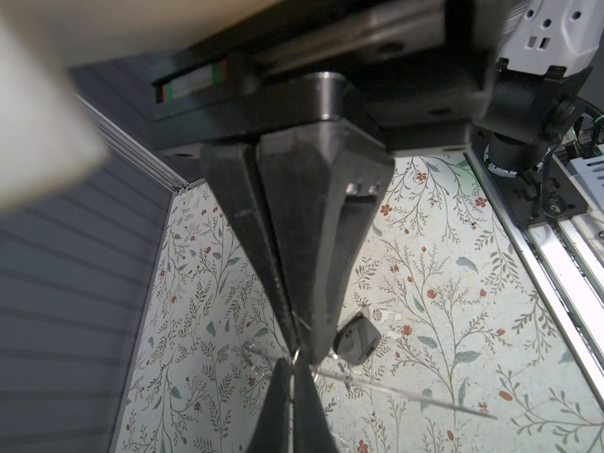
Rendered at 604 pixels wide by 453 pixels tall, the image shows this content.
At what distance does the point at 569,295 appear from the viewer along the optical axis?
0.977ft

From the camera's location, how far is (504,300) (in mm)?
318

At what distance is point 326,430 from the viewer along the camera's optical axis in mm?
64

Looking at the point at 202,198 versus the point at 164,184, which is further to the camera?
the point at 164,184

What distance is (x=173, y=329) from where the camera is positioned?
52.3 cm

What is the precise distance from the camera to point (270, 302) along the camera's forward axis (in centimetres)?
8.9

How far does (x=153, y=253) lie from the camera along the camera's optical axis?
0.684 m

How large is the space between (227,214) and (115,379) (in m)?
0.662

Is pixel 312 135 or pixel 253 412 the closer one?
pixel 312 135

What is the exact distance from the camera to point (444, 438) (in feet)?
0.941

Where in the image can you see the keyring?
[398, 392]

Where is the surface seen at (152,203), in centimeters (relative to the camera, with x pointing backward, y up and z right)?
(-72.1, 6.2, -43.7)

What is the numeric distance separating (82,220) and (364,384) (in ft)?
2.093

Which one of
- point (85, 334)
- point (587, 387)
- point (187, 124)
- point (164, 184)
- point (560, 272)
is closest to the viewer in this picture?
point (187, 124)

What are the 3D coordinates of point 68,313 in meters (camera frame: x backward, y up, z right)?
(-0.477, -0.161, -0.461)

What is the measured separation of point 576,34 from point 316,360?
1.098 ft

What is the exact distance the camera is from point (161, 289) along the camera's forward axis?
1.949ft

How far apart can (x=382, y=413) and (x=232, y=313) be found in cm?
28.9
